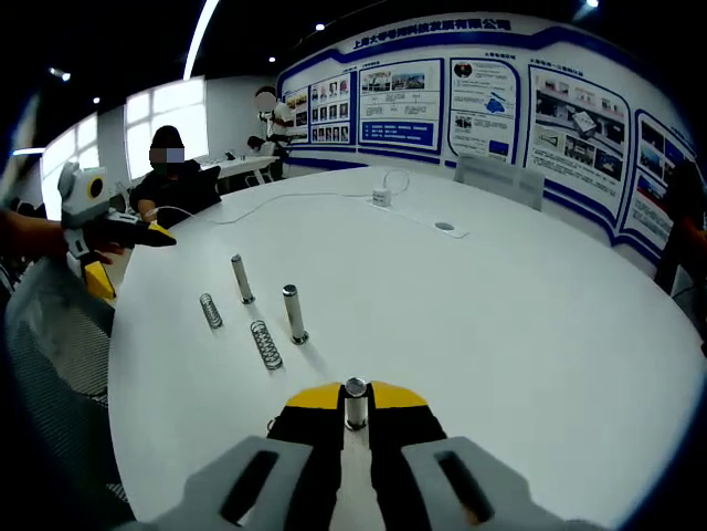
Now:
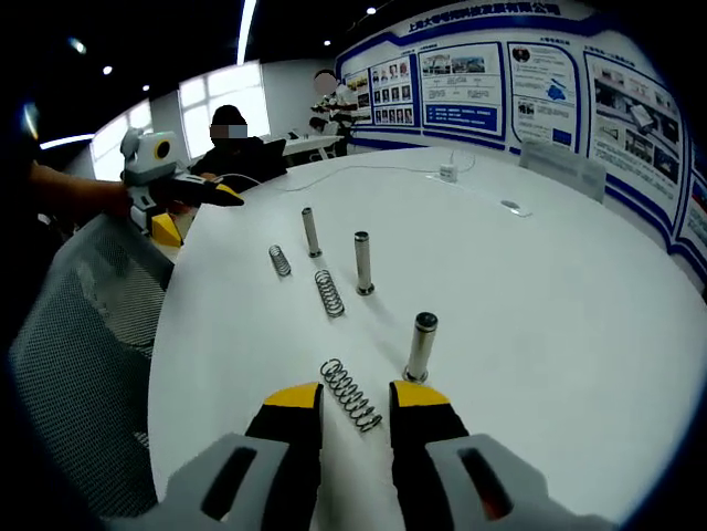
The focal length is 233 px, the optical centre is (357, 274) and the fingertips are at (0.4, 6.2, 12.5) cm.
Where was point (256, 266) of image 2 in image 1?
[190, 315]
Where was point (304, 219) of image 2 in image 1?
[234, 267]
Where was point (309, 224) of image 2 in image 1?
[240, 271]
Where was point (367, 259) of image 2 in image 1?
[297, 311]
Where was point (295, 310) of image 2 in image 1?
[234, 364]
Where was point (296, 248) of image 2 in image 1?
[229, 293]
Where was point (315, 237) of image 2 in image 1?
[246, 284]
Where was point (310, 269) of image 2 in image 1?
[245, 317]
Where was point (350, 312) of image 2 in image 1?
[288, 363]
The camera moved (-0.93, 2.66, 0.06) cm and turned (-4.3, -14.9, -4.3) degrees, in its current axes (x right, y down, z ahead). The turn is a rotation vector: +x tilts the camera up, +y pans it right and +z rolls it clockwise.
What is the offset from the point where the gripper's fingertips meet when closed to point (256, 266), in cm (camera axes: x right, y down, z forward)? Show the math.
Match in image 1: (190, 315)
Lens distortion: too large to triangulate
Depth by eye ~ 26.6 cm
Right of the camera ~ -12.3 cm
Down from the camera ~ -1.0 cm
From the fingertips = (right, down, depth) - fingertips = (-12.3, -1.0, 26.6) - (0.4, 6.2, 12.5) = (-12.7, -7.2, 14.1) cm
Between the fingers? no
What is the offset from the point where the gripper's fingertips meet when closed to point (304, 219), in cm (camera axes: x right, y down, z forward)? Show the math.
Match in image 1: (234, 267)
Lens distortion: small
Corrected for the turn = (234, 267) rotated by (4.3, 14.9, 4.3) degrees = (304, 245)
Parallax in y = 245 - 219 = 26 px
Pixels from centre = 245 - 274 = -29 px
Depth = (focal length * move down - pixels from centre * move ahead) / parallax = (233 * 2.66 - (-29) * 0.06) / 26 = (619.78 - (-1.74)) / 26 = 621.52 / 26 = 23.9 cm
Right of the camera ~ -5.7 cm
Down from the camera ~ -5.8 cm
From the fingertips = (right, down, depth) - fingertips = (-5.7, -5.8, 23.9) - (0.4, 6.2, 12.5) = (-6.1, -12.0, 11.4) cm
Between the fingers? no
